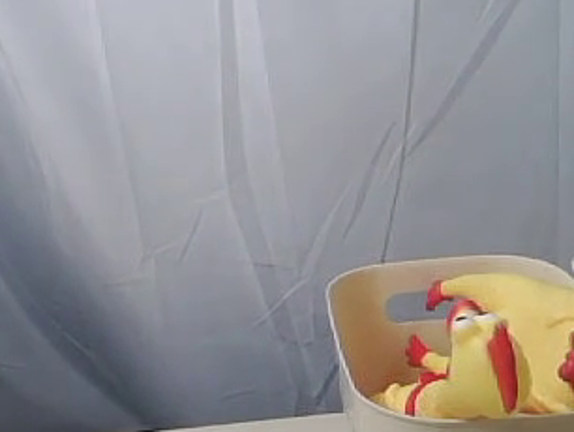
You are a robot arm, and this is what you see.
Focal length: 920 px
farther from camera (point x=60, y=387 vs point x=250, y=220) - Point x=60, y=387.
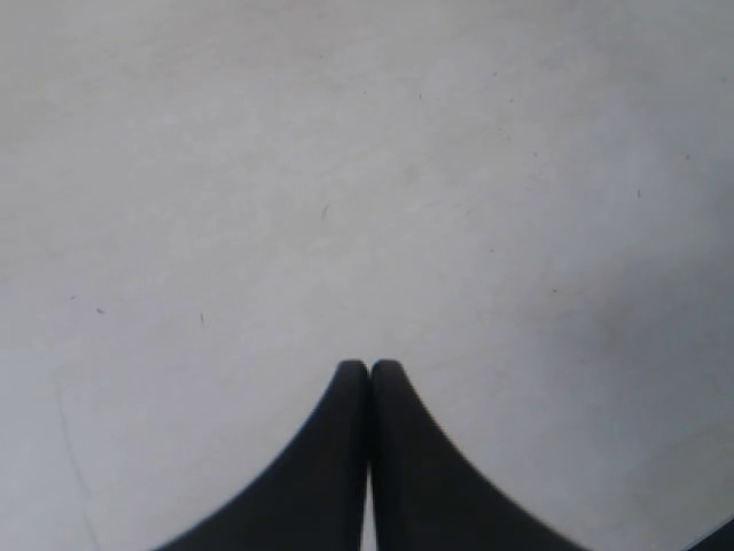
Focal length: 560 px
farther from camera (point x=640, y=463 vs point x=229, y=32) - Point x=229, y=32.
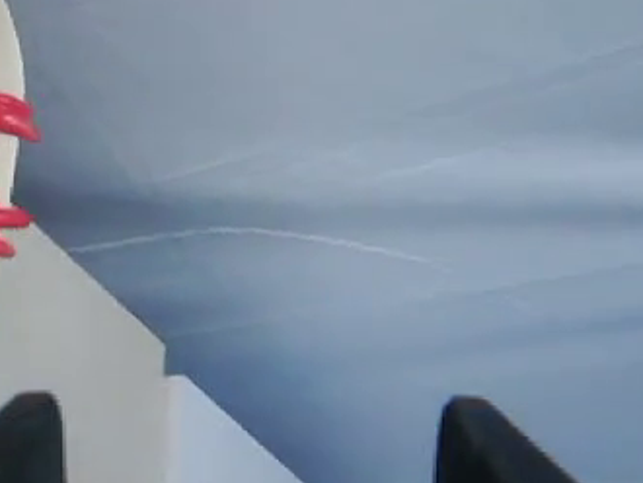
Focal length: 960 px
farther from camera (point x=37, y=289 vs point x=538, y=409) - Point x=538, y=409.
